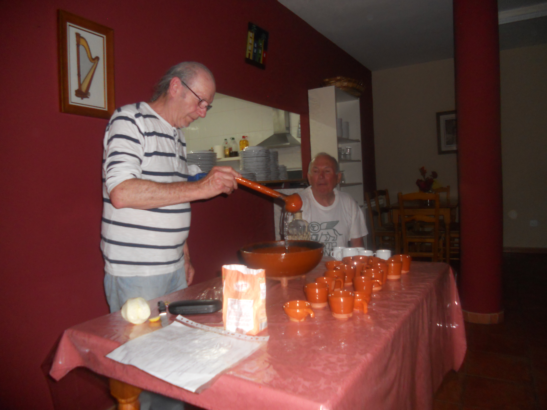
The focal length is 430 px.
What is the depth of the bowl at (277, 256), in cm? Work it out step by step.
Endpoints: (241, 255), (322, 255)
True span ≈ 29.2 cm
Span in the image = 322 - 241 = 81 px
Depth = focal length · true span / span in the image = 430 · 29.2 / 81 = 155.0 cm
